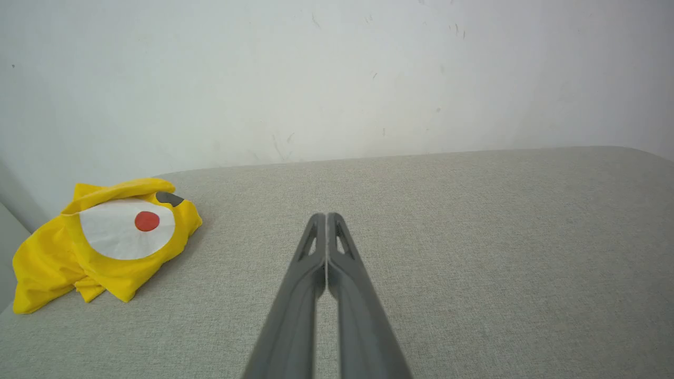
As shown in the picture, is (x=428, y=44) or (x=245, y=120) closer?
(x=428, y=44)

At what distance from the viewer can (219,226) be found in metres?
0.336

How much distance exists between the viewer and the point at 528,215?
318 millimetres

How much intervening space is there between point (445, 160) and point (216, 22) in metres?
0.507

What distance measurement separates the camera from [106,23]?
1.574 ft

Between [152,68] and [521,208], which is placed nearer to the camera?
[521,208]

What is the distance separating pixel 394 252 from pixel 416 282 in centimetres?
3.9

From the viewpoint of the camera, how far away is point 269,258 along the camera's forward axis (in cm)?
28.2

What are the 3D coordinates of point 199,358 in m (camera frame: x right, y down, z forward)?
(-0.110, 0.142, 0.209)

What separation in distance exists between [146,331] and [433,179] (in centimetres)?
39.2

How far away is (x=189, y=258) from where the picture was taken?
293mm

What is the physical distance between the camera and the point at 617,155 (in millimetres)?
475

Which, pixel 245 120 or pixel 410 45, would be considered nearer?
pixel 410 45

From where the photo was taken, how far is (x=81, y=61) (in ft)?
1.682

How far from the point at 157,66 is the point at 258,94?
21.1 centimetres

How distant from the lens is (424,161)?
47.4 cm

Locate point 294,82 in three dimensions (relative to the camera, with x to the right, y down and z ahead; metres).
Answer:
(-0.085, -0.220, 0.561)
